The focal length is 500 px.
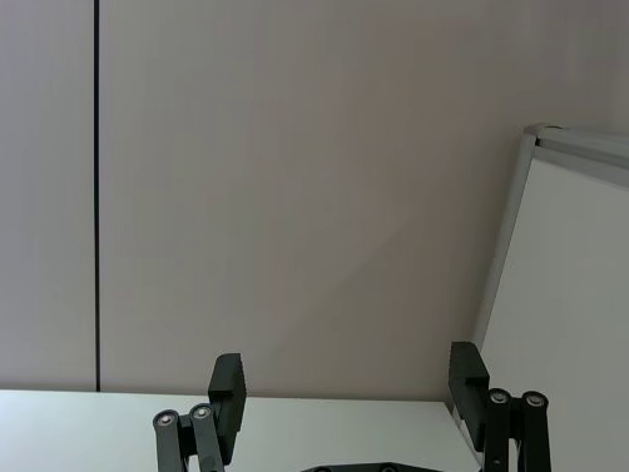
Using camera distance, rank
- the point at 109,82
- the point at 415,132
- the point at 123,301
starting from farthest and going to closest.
the point at 123,301, the point at 415,132, the point at 109,82

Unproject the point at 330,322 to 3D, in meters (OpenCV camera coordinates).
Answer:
(0.019, 0.101, 0.577)

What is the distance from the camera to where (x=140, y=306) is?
549mm

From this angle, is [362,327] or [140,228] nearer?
[140,228]

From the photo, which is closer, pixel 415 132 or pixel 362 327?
pixel 415 132

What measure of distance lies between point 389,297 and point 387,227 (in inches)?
3.41

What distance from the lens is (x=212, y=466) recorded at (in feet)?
0.426

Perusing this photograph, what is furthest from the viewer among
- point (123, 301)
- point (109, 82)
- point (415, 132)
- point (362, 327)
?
point (362, 327)

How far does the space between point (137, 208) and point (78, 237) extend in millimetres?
69

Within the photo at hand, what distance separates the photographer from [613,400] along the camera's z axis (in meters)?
0.353

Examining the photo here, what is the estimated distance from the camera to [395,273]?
563mm

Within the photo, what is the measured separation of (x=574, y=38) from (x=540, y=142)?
0.116 meters

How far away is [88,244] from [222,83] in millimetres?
218

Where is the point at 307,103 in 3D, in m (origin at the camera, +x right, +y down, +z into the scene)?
(-0.006, -0.132, 0.491)

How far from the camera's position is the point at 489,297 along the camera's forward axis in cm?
54.2

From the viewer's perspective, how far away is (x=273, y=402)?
0.586 metres

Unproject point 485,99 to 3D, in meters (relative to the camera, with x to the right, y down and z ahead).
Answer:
(0.177, -0.142, 0.504)

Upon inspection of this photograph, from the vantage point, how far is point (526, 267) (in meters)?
0.479

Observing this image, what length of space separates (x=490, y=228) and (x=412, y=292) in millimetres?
115

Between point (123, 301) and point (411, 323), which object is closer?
point (123, 301)

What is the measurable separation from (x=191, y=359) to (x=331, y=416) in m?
0.177

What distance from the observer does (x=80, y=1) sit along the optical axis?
44.5 centimetres

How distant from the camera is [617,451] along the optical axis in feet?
1.129
